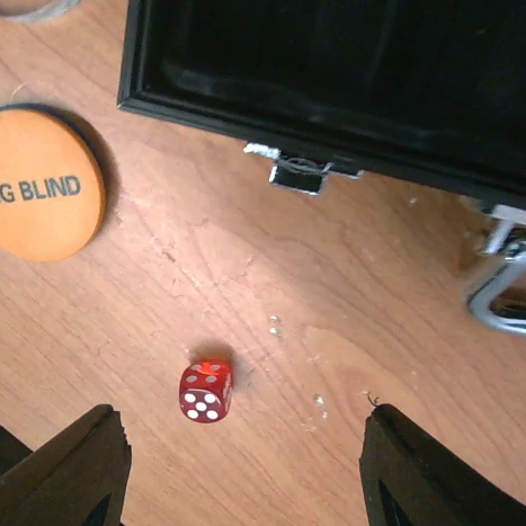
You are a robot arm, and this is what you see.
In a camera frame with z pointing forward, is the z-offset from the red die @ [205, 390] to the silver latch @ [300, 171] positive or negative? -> Negative
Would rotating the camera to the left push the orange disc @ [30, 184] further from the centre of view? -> No
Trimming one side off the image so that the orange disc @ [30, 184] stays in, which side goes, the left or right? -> Right
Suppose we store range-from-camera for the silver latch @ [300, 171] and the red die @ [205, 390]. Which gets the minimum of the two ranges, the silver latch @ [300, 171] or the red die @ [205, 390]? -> The silver latch
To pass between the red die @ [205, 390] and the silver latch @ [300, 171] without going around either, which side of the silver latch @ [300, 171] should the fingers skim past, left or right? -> Left
